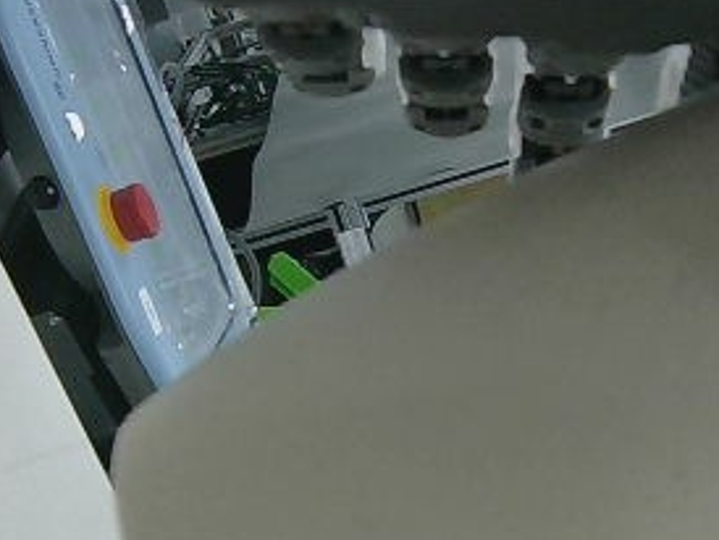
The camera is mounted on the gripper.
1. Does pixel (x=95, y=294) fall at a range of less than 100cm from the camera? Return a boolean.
true
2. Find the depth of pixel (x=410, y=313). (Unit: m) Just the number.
0.125
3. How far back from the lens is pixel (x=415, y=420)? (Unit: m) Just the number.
0.120
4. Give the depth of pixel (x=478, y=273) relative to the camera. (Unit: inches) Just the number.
4.8
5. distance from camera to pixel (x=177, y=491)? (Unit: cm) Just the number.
13.2
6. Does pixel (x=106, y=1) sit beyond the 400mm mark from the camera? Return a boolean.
true
